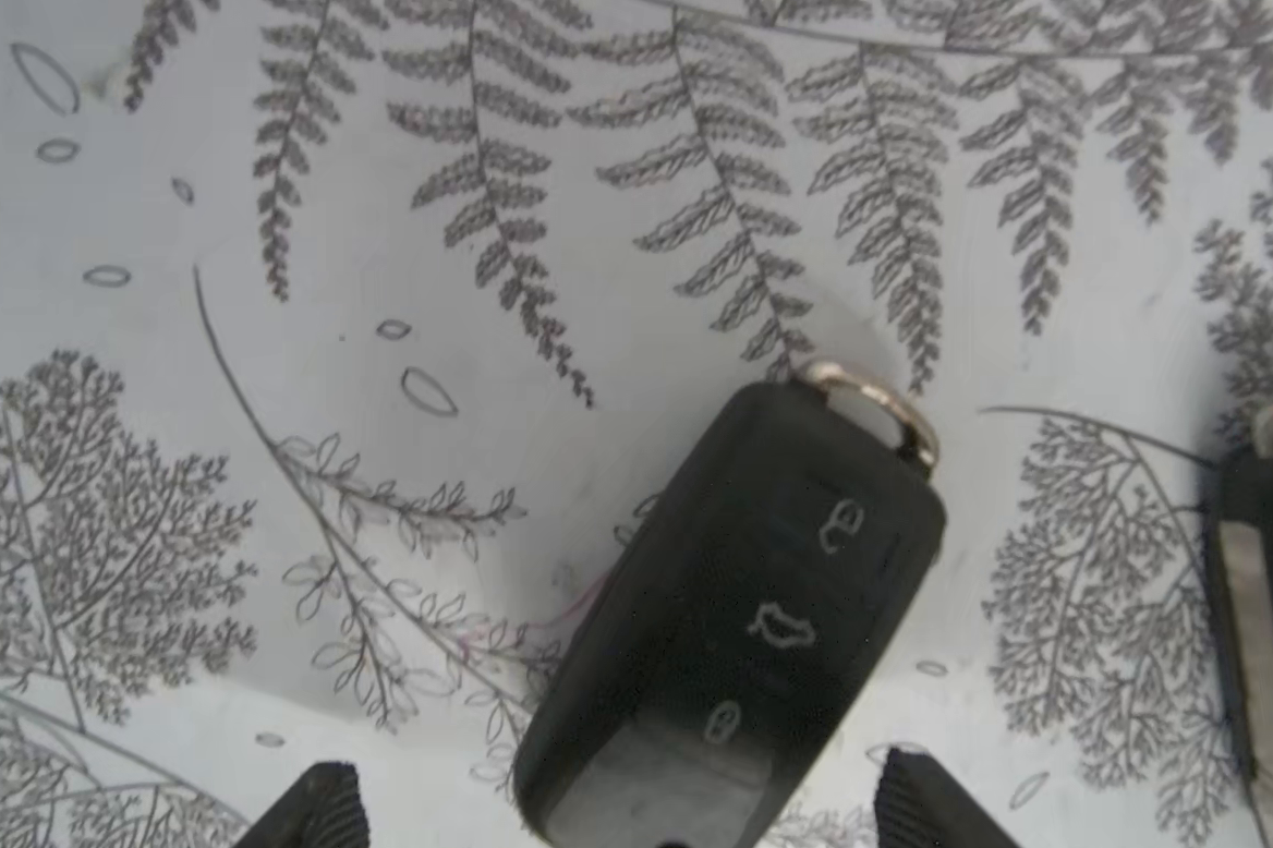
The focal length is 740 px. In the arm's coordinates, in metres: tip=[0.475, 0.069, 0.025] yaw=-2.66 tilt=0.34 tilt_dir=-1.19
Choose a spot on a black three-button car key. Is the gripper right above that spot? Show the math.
Black three-button car key: pixel (729, 631)
Spot straight below the gripper: (609, 787)
Error right in the picture ~ 0.014 m
Error up in the picture ~ 0.022 m
Picture right, in the arm's axes = (cos(yaw), sin(yaw)) = (cos(-2.66), sin(-2.66)) = (-0.886, -0.463)
Picture up, in the arm's axes = (-sin(yaw), cos(yaw)) = (0.463, -0.886)
Move = error right * picture right + error up * picture up = 0.014 * (-0.886, -0.463) + 0.022 * (0.463, -0.886) = (-0.002, -0.026) m
New position = tip + move = (0.475, 0.069) + (-0.002, -0.026) = (0.473, 0.043) m
Distance to move = sqrt((-0.002)**2 + (-0.026)**2) = 0.026 m
Lined up (within 0.02 m)? 0.026 >= 0.02, so no
